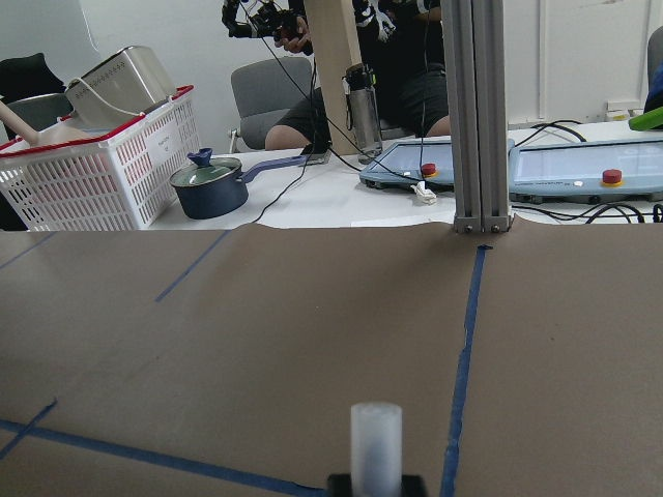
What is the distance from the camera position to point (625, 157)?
885 millimetres

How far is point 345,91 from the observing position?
1154 millimetres

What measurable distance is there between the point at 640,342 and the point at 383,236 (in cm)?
33.3

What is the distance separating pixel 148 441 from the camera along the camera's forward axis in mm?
427

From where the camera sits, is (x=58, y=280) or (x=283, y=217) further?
(x=283, y=217)

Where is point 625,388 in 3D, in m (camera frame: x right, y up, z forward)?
(0.230, -0.112, 0.376)

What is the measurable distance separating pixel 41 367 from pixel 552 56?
232.2cm

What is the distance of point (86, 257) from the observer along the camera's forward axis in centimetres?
80.7

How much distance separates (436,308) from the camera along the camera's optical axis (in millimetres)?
508

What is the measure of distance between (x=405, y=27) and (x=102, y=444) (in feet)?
4.728

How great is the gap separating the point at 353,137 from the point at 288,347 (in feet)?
2.758

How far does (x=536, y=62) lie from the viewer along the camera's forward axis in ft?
7.220

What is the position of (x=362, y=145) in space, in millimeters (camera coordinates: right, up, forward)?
(74, 255, 1205)

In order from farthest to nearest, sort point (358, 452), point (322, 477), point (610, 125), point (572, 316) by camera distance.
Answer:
1. point (610, 125)
2. point (572, 316)
3. point (322, 477)
4. point (358, 452)

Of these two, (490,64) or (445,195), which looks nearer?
(490,64)

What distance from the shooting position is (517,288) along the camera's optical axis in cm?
51.1

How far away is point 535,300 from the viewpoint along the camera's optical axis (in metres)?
0.487

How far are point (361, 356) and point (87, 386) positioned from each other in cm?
29.6

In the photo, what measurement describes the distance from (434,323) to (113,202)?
2.675ft

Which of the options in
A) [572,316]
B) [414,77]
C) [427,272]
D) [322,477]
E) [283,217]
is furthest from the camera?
[414,77]

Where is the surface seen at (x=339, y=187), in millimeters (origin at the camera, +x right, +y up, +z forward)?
(15, 137, 1112)

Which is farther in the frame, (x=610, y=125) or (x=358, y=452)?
(x=610, y=125)

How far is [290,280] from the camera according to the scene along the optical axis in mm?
617
